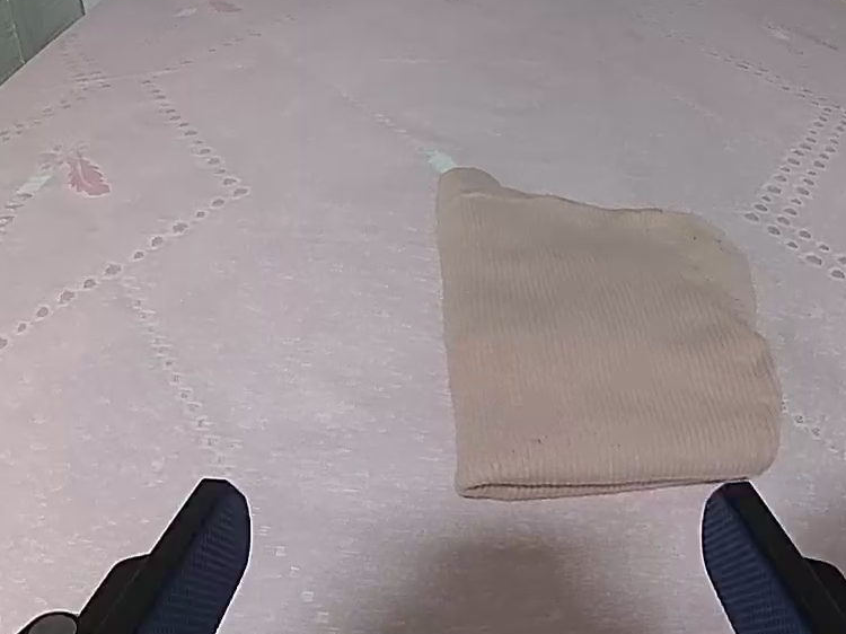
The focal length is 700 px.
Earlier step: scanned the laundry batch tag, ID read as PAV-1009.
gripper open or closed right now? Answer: The gripper is open.
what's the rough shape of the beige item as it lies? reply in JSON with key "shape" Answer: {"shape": "roughly square"}
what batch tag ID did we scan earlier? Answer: The batch tag ID was PAV-1009.
Does the beige ribbed garment @ (x=596, y=342) fit in 100mm of space side to side? Answer: no
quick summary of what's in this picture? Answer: A folded beige ribbed cloth item lies on a pale pink patterned fabric surface, with two dark gripper fingers at the bottom edge.
